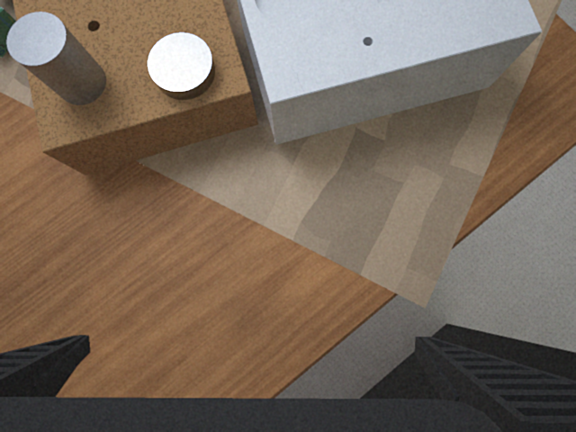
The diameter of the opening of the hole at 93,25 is 0.007 m.
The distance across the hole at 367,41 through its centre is 0.005 m.
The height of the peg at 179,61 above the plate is 0.010 m.
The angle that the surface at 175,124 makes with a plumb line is 0 degrees.
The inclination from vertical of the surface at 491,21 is 90 degrees.
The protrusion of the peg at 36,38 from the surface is 0.039 m.
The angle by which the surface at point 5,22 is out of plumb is 0 degrees.
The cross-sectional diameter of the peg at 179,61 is 0.034 m.
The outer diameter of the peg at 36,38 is 0.027 m.
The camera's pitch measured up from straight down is 11 degrees.
